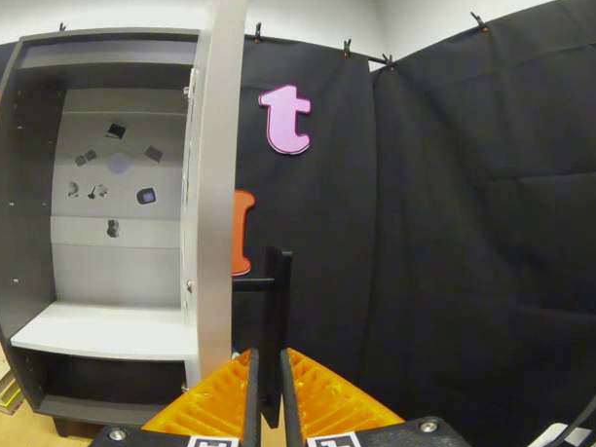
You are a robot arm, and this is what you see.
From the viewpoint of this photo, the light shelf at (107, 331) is 51 centimetres away.
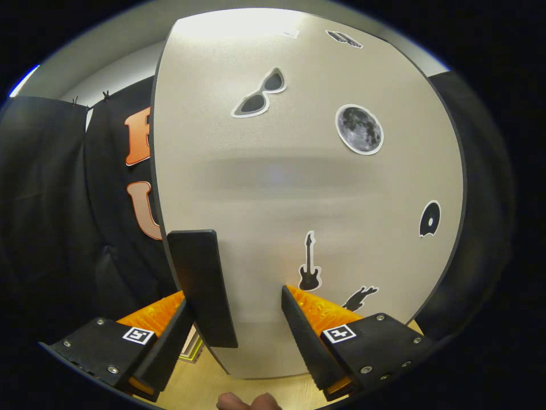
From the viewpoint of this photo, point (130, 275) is 67 centimetres away.
